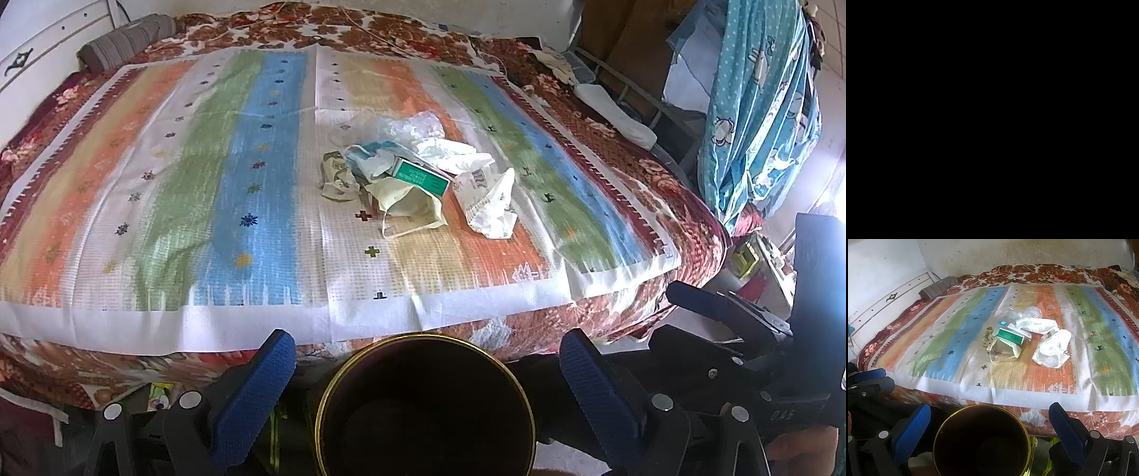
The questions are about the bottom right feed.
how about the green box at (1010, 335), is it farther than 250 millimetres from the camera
yes

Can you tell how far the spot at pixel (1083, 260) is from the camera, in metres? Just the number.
0.888

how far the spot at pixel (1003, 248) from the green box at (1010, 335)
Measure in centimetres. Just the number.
116.5

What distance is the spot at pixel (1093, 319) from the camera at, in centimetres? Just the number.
48.1

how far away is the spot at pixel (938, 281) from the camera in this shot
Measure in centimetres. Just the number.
136.1

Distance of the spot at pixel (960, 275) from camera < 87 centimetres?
no

